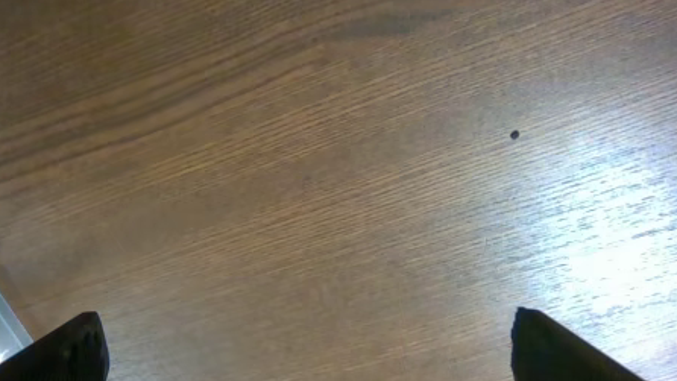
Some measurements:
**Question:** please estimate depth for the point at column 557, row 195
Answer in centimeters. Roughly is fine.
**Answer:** Roughly 28 cm.

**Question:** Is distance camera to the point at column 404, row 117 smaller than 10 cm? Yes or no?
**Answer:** no

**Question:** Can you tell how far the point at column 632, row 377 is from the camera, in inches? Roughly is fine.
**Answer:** It's roughly 3 in from the lens.

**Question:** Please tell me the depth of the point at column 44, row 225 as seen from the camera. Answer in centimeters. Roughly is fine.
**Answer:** I'd estimate 28 cm.

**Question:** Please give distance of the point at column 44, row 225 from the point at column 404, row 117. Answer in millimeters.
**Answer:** Around 215 mm, point to point.

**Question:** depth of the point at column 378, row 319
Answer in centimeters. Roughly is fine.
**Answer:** About 30 cm.

